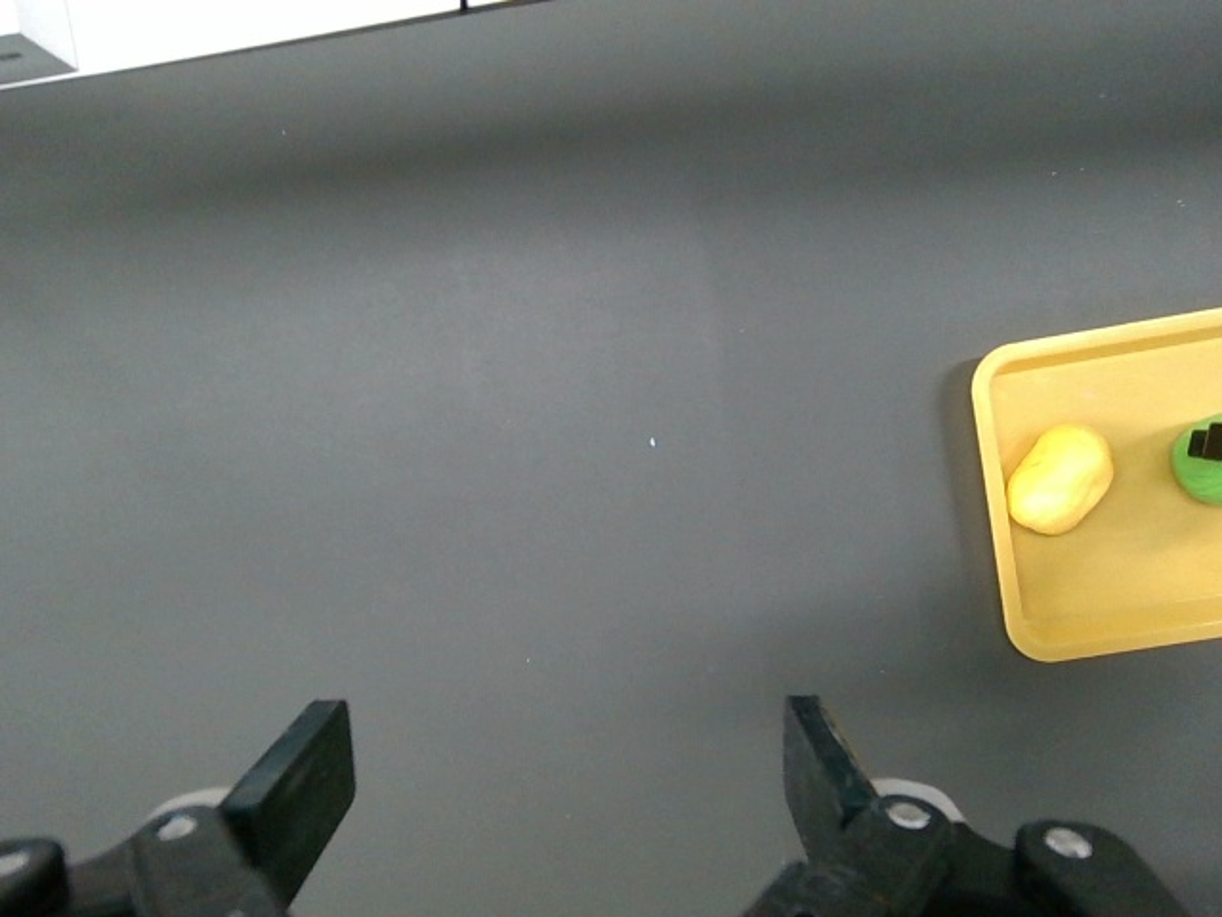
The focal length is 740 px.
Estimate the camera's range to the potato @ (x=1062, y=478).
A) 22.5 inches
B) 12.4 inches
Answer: A) 22.5 inches
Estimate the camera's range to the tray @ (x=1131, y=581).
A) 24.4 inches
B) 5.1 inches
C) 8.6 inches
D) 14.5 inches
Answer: A) 24.4 inches
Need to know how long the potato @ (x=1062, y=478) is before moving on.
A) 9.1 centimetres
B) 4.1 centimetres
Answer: A) 9.1 centimetres
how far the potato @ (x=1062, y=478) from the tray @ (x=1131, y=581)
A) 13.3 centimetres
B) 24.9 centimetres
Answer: A) 13.3 centimetres
